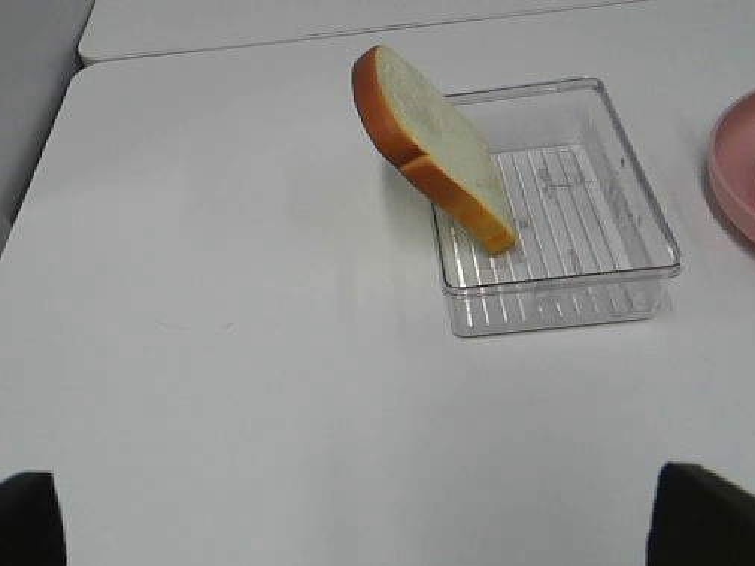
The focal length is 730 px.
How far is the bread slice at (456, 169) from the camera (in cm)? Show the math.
True span ≈ 14.5 cm
Opposite edges: (353, 66), (514, 226)
Span in the image = √((514 - 353)² + (226 - 66)²) = 227 px
Distance from the camera = focal length · true span / span in the image = 730 · 14.5 / 227 = 46.6 cm
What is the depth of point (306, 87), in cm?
63.8
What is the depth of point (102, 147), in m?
0.61
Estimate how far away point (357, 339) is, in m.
0.46
